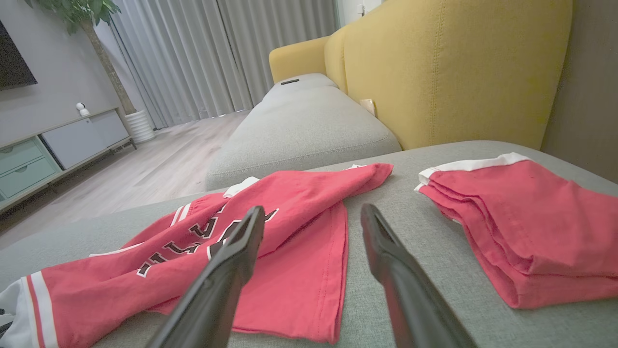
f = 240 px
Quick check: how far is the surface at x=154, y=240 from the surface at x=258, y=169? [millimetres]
Around 390 mm
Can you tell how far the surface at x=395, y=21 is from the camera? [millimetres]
Around 602 mm
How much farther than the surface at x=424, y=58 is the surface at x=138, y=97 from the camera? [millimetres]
Around 2890 mm
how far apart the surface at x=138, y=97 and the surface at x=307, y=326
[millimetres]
Around 4321 mm
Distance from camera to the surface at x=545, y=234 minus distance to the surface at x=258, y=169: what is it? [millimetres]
Around -456 mm
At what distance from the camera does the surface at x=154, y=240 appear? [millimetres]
Around 253 mm
